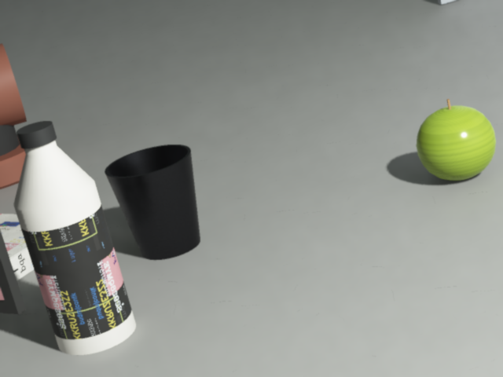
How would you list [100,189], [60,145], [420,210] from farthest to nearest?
[60,145], [100,189], [420,210]

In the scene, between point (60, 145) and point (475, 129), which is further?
point (60, 145)

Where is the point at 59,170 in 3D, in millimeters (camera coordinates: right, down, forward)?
(-155, -15, 945)

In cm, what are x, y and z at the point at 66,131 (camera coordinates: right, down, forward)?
(-26.7, -8.2, 169.2)

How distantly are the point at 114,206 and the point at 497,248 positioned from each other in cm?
49.4

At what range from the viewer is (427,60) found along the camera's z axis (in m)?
1.605

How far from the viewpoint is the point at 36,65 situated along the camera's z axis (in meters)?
2.204

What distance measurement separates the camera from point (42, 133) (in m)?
0.939

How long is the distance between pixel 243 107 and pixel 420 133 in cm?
48.0

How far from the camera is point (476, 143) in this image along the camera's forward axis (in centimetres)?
112.2

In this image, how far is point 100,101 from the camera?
1816 mm

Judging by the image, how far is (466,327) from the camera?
2.877 ft

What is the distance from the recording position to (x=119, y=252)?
118.7cm

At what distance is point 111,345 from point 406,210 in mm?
317

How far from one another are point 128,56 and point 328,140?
803 millimetres

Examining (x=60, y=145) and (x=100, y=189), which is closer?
(x=100, y=189)

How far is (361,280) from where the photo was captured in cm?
99.4

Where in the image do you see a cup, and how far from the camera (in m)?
(158,199), 1.111 m
